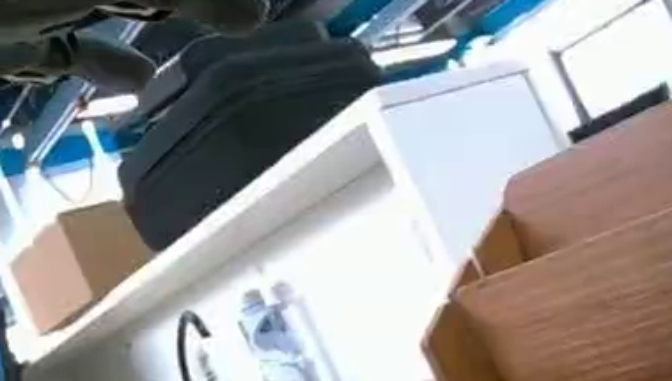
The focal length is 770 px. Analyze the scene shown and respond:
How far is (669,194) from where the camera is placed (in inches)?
10.49

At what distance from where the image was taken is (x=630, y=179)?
0.272 m

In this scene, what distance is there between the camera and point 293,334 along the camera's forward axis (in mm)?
880

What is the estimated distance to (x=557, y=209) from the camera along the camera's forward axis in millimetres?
287
